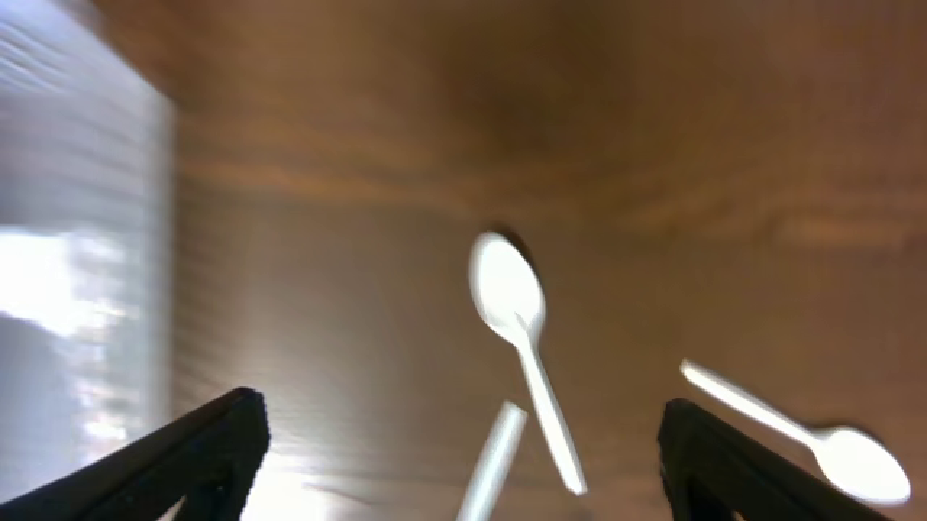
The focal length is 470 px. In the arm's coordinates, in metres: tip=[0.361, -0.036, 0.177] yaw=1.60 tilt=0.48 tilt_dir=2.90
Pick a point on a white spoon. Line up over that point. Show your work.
White spoon: at (863, 471)
Spot straight below the gripper: (417, 327)
Error right in the picture ~ 0.300 m
Error up in the picture ~ -0.099 m
Picture right, in the arm's axes = (cos(yaw), sin(yaw)) = (cos(1.60), sin(1.60)) = (-0.029, 1.000)
Picture up, in the arm's axes = (-sin(yaw), cos(yaw)) = (-1.000, -0.029)
Move = error right * picture right + error up * picture up = 0.300 * (-0.029, 1.000) + (-0.099) * (-1.000, -0.029) = (0.090, 0.303) m
Target = tip + move = (0.361, -0.036) + (0.090, 0.303) = (0.451, 0.267) m
Length of the move = sqrt(0.090**2 + 0.303**2) = 0.316 m
Lined up before the move (within 0.02 m)? 0.316 >= 0.02, so no
